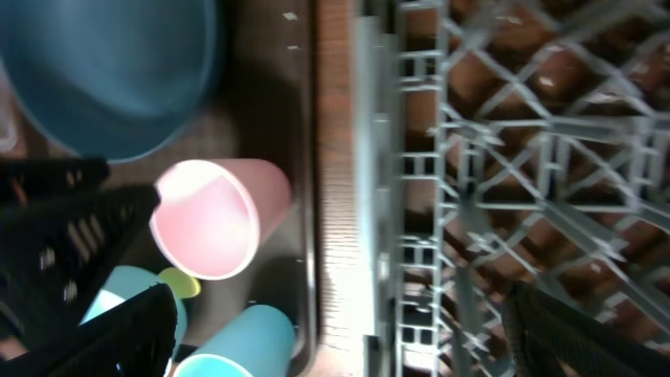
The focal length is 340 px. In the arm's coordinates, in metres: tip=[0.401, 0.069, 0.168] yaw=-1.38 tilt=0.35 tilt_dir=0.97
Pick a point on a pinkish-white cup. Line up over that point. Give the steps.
Pinkish-white cup: at (222, 209)
Spot straight below the gripper: (371, 231)
Offset right in the picture: about -0.125 m
Offset up in the picture: about -0.015 m (measured parallel to the ground, though from here the point appears above the landing spot)
Picture right, in the arm's axes = (cos(yaw), sin(yaw)) = (cos(-1.38), sin(-1.38)) = (0.190, -0.982)
Picture up, in the arm's axes = (-sin(yaw), cos(yaw)) = (0.982, 0.190)
Move = offset right * picture right + offset up * picture up = -0.125 * (0.190, -0.982) + (-0.015) * (0.982, 0.190) = (-0.038, 0.120) m
New position = tip + move = (0.401, 0.069) + (-0.038, 0.120) = (0.363, 0.189) m
Distance to move = sqrt((-0.038)^2 + 0.120^2) = 0.126 m
Lined up before moving (within 0.02 m)? 0.126 >= 0.02, so no
